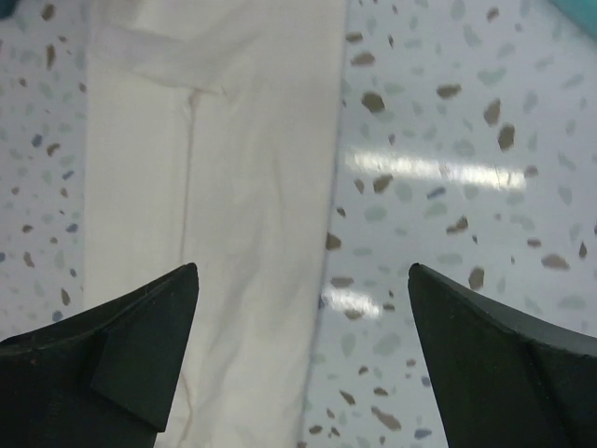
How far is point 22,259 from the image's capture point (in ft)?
1.362

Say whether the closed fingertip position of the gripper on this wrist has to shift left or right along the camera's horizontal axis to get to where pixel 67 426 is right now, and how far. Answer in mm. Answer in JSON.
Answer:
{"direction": "left", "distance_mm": 45}

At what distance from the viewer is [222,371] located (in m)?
0.370

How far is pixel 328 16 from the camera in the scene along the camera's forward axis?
0.320 m

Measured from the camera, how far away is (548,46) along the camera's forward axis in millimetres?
285

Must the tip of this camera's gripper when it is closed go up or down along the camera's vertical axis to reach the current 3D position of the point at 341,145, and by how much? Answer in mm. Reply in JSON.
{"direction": "up", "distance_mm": 93}

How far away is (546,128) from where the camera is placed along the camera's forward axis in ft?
0.951

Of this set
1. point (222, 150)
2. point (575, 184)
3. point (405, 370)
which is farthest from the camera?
point (222, 150)

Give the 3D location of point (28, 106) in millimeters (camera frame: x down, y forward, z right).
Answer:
(-135, 397, -304)

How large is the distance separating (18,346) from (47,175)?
41.3 cm

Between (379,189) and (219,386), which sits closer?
(379,189)

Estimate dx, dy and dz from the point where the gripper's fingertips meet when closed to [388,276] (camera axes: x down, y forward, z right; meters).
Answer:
(0.024, 0.177, 0.075)

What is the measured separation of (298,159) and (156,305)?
24.7 cm

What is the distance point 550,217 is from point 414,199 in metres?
0.108

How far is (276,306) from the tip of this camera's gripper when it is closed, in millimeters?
211

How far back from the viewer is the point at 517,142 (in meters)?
0.295

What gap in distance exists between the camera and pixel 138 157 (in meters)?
0.372

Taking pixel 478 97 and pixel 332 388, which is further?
pixel 332 388

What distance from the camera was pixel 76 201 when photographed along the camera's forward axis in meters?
0.393

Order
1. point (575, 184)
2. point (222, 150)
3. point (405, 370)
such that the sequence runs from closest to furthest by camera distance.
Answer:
1. point (575, 184)
2. point (405, 370)
3. point (222, 150)

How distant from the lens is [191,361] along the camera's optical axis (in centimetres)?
37.6

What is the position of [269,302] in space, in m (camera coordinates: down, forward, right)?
(0.070, 0.353, -0.035)

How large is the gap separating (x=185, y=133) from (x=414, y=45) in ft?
0.736

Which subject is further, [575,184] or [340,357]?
[340,357]

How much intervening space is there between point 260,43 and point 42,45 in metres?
0.247

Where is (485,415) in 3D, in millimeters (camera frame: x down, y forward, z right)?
(45, 87, 43)

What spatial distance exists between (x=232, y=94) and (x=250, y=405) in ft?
0.998
